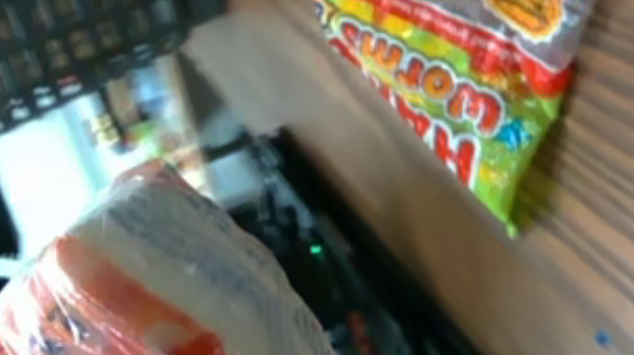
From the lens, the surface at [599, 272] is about 9 in away.
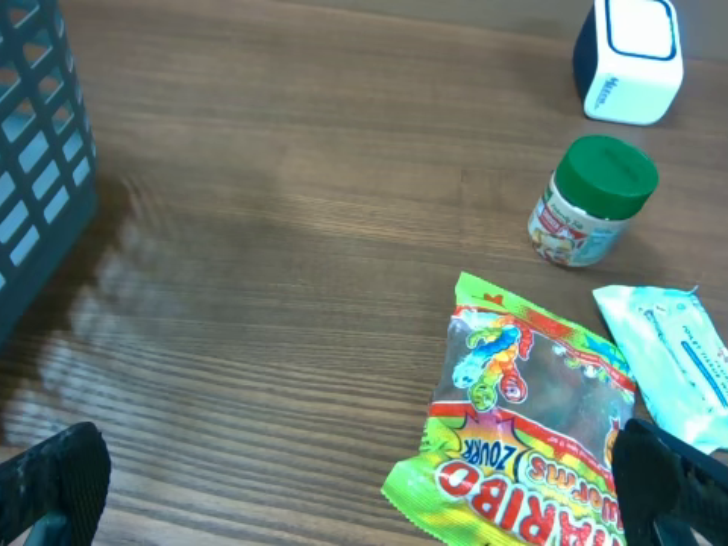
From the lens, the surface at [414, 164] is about 18 in away.
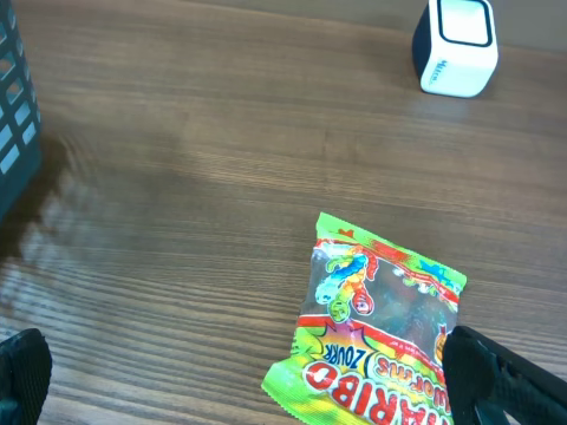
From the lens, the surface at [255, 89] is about 19 in away.
